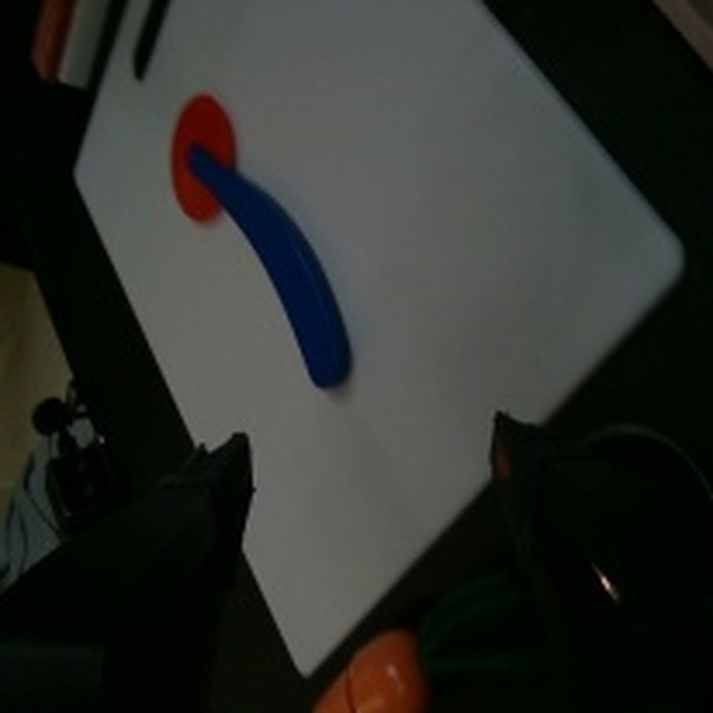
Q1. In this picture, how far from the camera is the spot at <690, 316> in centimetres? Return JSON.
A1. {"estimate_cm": 20.0}

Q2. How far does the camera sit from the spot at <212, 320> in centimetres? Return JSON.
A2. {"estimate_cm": 35.6}

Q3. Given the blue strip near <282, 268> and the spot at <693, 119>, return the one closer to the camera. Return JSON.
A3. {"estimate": "spot at <693, 119>"}

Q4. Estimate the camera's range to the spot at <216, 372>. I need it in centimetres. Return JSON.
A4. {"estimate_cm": 35.5}

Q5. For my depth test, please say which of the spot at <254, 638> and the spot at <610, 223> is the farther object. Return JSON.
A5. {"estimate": "spot at <254, 638>"}

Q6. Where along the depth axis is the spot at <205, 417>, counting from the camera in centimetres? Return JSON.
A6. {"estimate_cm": 36.1}

